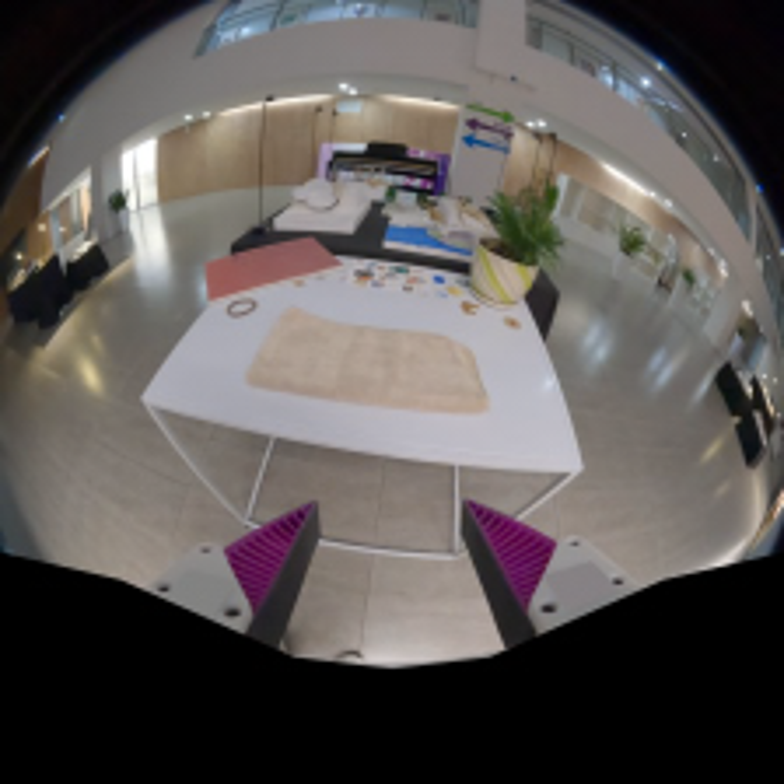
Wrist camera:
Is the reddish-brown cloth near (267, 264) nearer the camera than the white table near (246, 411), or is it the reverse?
The white table
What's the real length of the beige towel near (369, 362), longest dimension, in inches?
15.4 in
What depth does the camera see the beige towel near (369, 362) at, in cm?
52.5 cm
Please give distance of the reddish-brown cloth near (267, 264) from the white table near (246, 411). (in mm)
518 mm
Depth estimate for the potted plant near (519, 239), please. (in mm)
602 mm
